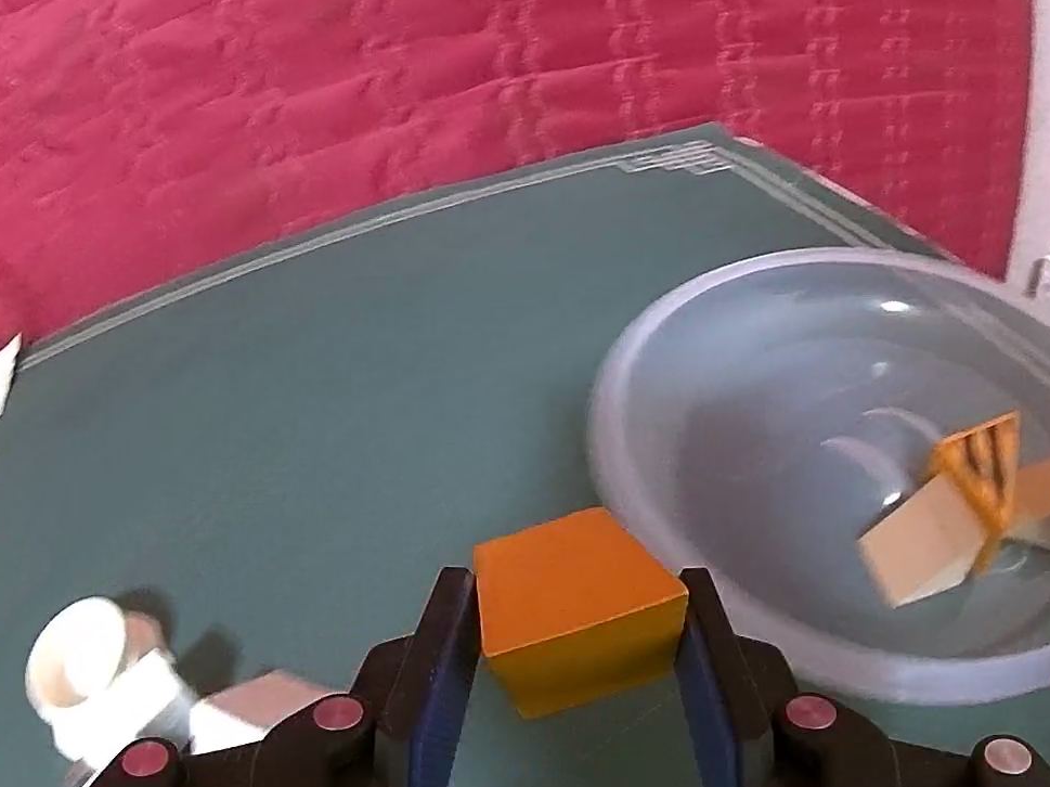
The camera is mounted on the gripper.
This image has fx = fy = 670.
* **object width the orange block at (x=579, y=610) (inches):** 1.3
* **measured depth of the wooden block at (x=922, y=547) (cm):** 19.3
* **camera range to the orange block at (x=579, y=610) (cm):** 9.9
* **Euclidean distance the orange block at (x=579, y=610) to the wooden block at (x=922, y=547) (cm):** 14.6
